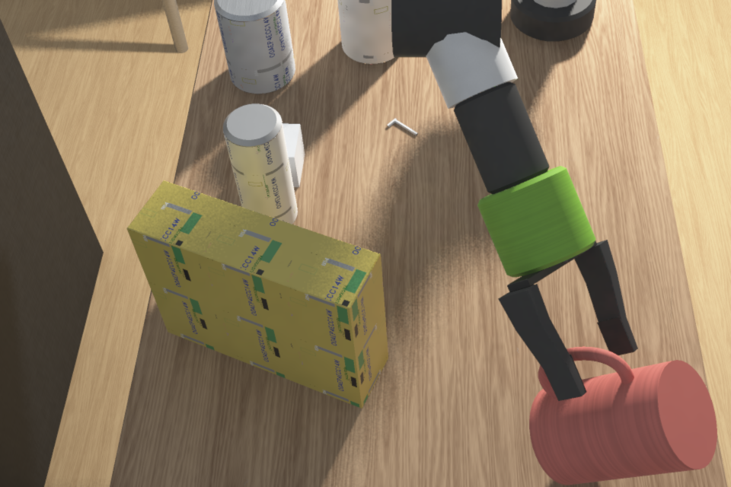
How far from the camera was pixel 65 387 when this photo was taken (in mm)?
1625

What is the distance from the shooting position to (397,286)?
0.929m

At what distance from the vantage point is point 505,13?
115.9 centimetres

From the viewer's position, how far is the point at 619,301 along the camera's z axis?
0.777 m

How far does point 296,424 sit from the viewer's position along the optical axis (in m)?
0.847

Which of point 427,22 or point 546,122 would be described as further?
point 546,122

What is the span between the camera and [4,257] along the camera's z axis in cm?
139.7

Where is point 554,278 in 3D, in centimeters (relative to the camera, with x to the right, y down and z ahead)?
(17.7, 3.2, 92.4)

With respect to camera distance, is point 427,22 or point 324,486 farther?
point 324,486

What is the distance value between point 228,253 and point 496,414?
0.268m

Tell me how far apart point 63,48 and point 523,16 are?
136.5 centimetres

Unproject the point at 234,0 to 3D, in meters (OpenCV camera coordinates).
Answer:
(-0.136, -0.253, 1.028)

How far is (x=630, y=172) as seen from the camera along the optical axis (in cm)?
99.8

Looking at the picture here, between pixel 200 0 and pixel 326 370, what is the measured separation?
5.264 ft

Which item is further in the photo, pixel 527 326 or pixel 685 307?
pixel 685 307

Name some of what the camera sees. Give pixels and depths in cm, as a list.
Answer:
- box [265,291]: 76.7 cm

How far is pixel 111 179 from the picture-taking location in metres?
1.926

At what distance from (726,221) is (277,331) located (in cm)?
120.9
